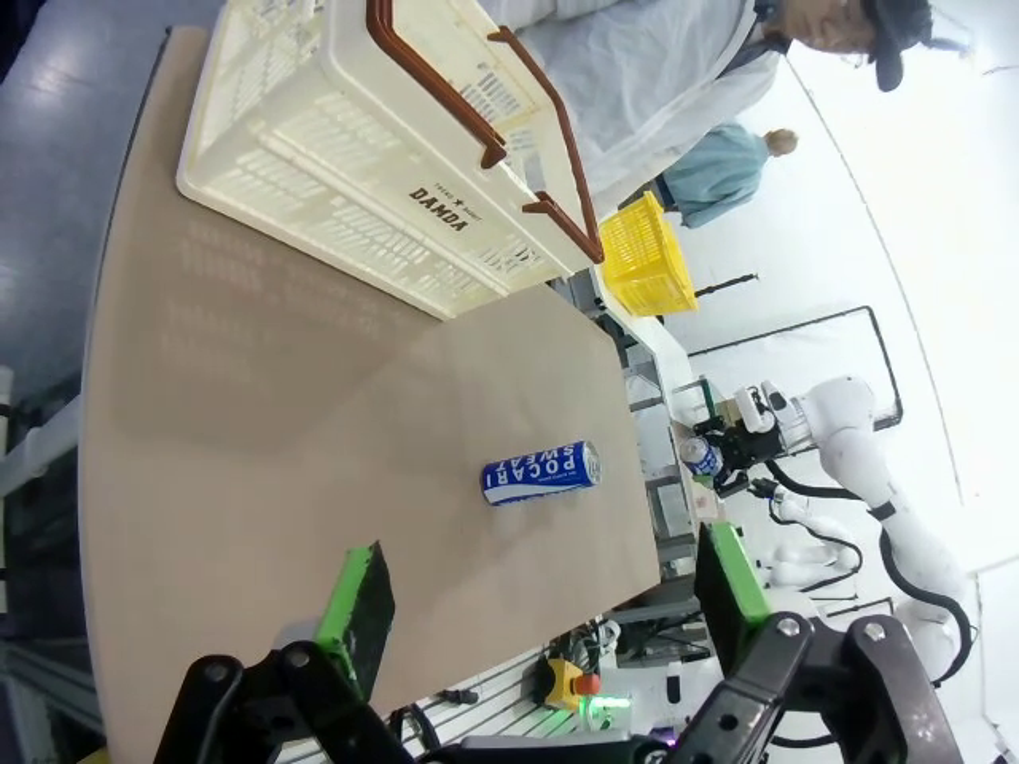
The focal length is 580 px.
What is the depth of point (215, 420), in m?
0.37
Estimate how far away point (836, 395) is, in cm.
86.9
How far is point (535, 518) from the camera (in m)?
0.76
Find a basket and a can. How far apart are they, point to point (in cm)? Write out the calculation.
Basket: at (387, 136), depth ≈ 36.5 cm
Can: at (567, 468), depth ≈ 61.5 cm
Gap across the image ≈ 29.7 cm
Depth gap = 61.5 − 36.5 = 25.0 cm
Straight-line distance = √(gap across the image² + depth gap²) = √(29.7² + 25.0²) = 38.8 cm
